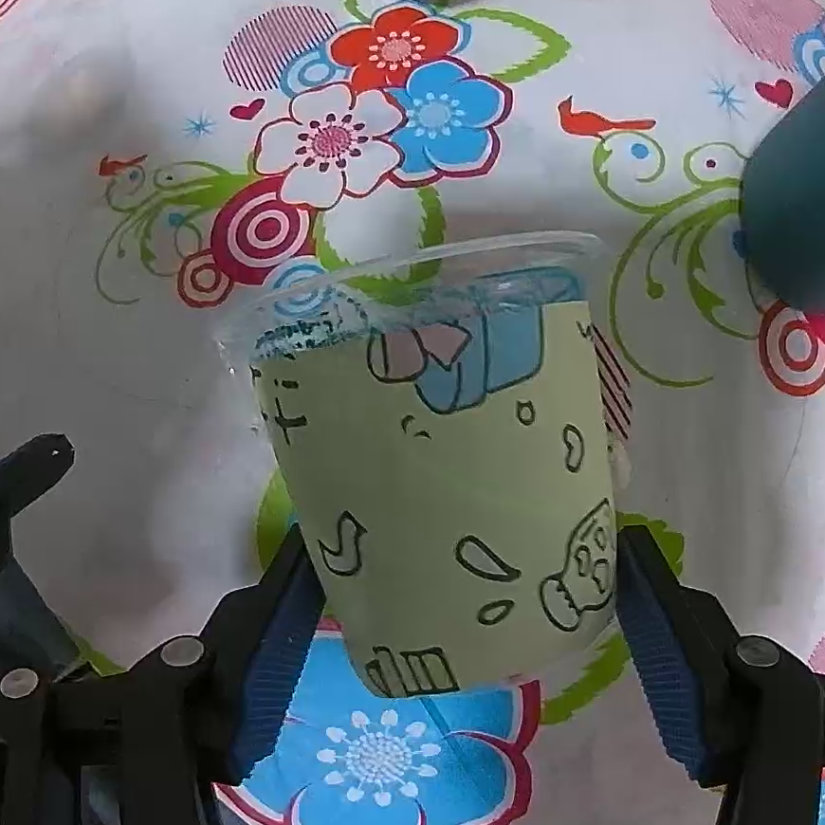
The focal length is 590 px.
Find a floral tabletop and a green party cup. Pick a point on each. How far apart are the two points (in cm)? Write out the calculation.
Floral tabletop: pixel (93, 407), depth ≈ 13.9 cm
Green party cup: pixel (453, 492), depth ≈ 8.2 cm
Gap across the image ≈ 10.3 cm
Depth gap = 13.9 − 8.2 = 5.7 cm
Straight-line distance = √(gap across the image² + depth gap²) = √(10.3² + 5.7²) = 11.8 cm
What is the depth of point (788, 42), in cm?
17.2
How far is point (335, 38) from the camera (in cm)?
15.6
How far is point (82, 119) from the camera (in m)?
0.147
